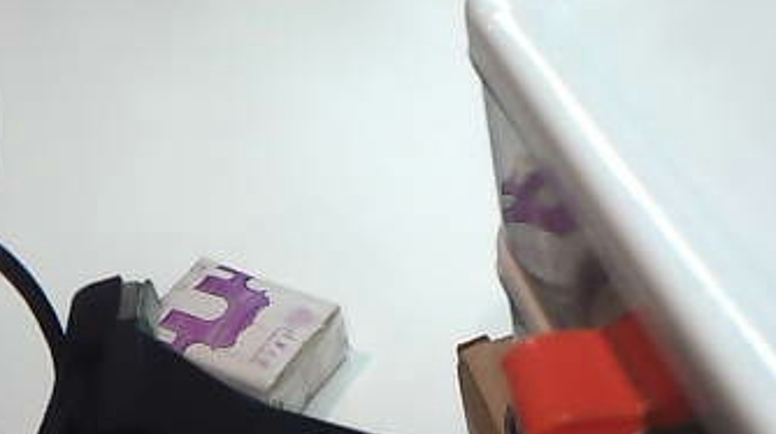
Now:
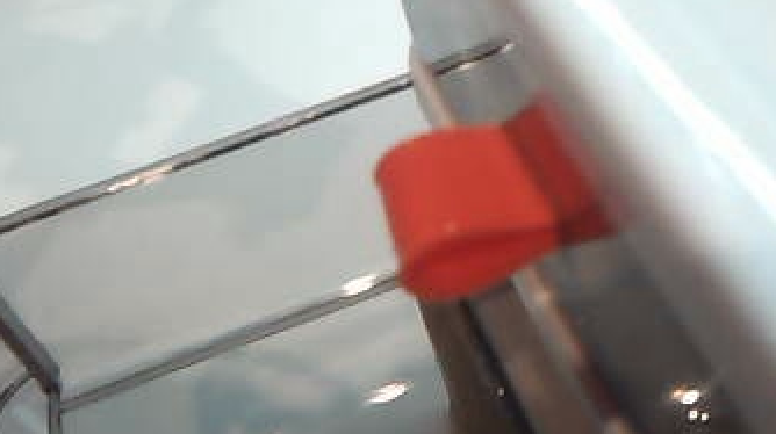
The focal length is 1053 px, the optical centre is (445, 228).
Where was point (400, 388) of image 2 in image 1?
out of view
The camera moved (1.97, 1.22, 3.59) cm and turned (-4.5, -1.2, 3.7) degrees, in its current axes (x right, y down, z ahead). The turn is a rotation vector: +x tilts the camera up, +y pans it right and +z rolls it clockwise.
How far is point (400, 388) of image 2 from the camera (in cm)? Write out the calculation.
Same point in image 1: out of view, so can't triangulate
Estimated depth ≈ 35.4 cm
